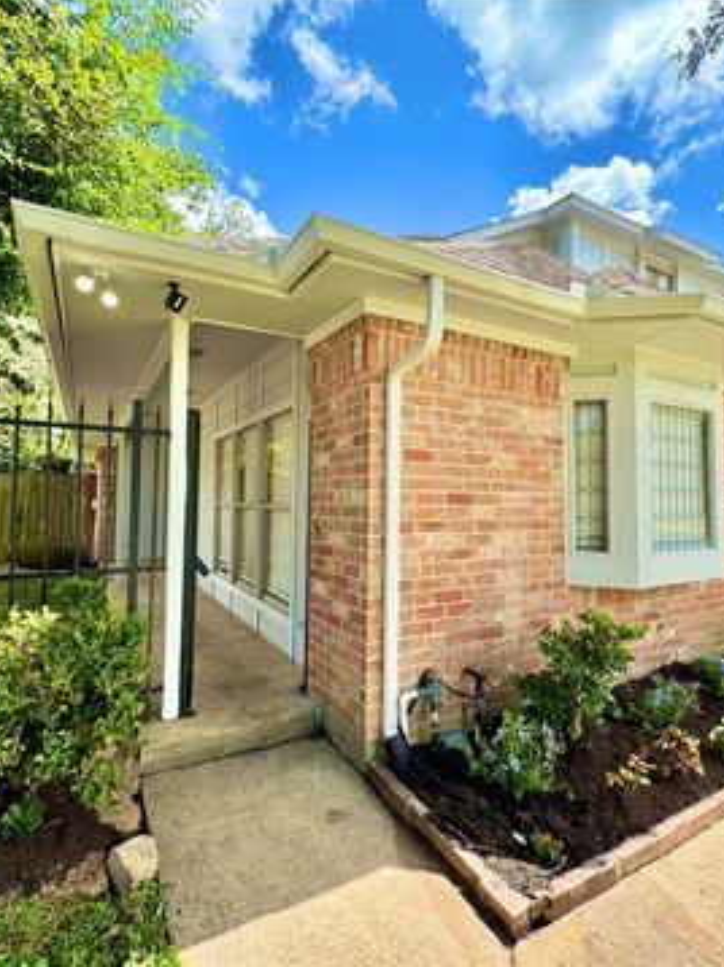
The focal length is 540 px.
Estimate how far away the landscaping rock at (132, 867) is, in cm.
234.0
